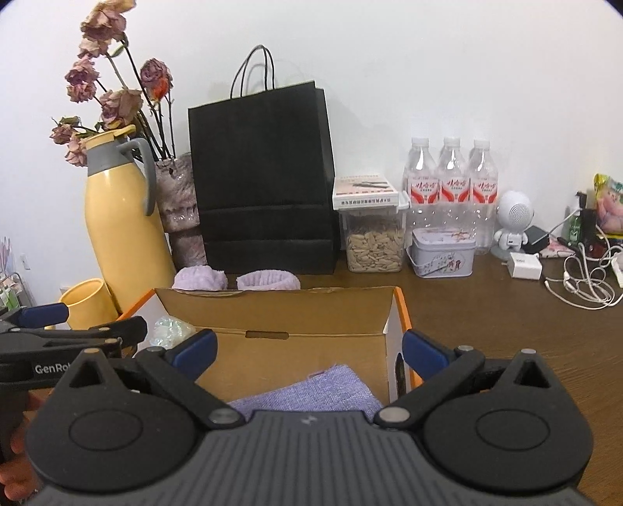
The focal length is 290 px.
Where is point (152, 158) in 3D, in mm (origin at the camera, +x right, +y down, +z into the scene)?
(-238, -153, 372)

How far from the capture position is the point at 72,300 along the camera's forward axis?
371 millimetres

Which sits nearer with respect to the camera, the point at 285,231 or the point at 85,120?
the point at 285,231

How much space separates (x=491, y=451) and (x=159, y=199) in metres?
0.577

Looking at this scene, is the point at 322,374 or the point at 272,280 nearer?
the point at 322,374

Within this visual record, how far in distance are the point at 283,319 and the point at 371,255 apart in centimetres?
20.1

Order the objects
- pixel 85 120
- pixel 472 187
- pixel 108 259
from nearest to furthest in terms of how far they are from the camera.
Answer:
pixel 108 259
pixel 472 187
pixel 85 120

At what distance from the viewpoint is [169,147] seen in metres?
0.467

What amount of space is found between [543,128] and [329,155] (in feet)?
1.504

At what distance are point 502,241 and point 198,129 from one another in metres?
0.610

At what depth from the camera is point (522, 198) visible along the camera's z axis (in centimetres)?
42.9

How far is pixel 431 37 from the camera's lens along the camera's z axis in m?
0.389

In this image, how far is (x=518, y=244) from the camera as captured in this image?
1.531 feet

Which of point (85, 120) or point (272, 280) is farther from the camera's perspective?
point (85, 120)

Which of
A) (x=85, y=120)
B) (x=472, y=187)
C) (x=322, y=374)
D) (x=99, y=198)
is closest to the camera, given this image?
(x=322, y=374)

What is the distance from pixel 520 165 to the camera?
0.450m

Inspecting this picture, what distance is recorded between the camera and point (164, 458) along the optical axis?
38 millimetres

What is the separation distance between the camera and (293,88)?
390 mm

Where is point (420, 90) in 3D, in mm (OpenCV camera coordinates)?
(203, -312, 443)

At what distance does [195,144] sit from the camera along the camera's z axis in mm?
466

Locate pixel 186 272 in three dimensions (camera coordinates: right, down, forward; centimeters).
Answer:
(-19.3, 2.0, 42.5)

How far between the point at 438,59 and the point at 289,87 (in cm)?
29.0

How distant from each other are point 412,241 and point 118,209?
0.495 meters
